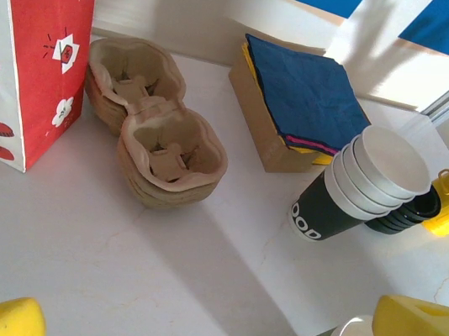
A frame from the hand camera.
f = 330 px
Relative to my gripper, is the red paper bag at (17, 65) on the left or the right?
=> left
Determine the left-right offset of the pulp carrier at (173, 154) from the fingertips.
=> left: 3.8cm
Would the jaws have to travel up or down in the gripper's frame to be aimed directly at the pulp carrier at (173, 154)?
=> down
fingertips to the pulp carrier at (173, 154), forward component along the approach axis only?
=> around 30.3cm
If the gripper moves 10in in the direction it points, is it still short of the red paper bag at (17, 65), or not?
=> no
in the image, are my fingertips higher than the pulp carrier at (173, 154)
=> no
